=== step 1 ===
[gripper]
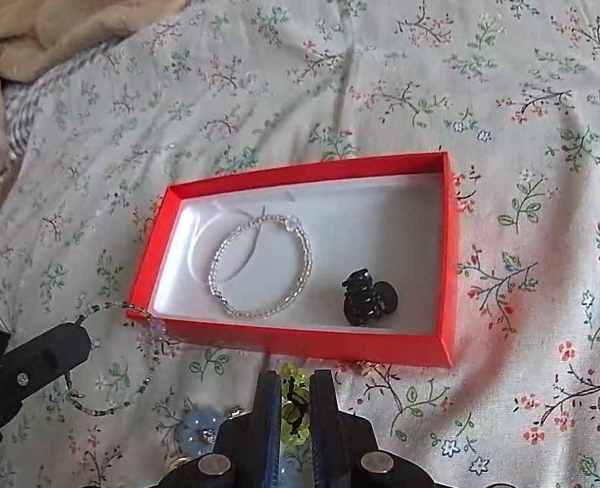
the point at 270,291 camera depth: 22.3 cm
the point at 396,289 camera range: 18.8 cm
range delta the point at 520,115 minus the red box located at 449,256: 8.0 cm
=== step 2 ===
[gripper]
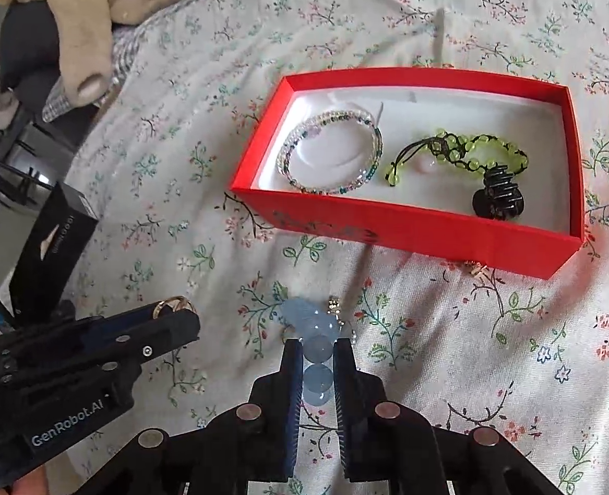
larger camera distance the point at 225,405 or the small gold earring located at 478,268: The point at 225,405
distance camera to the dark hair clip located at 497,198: 12.0 cm
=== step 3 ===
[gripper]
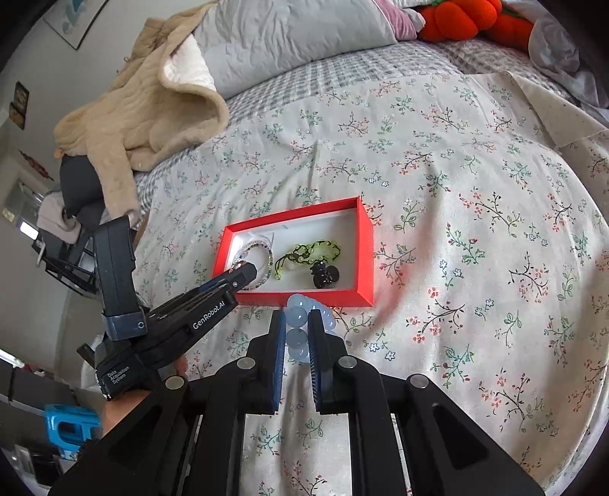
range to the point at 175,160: 59.6 cm
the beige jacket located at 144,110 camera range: 70.3 cm
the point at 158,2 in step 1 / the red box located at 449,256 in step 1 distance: 51.4 cm
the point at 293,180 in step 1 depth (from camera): 23.6 cm
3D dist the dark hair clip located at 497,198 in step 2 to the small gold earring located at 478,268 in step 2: 4.8 cm
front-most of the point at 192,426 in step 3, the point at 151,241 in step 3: The point at 192,426 in step 3
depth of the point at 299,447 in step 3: 17.8 cm
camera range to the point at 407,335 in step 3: 19.6 cm
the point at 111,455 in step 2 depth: 20.0 cm
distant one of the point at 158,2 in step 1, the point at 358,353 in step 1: The point at 158,2 in step 1
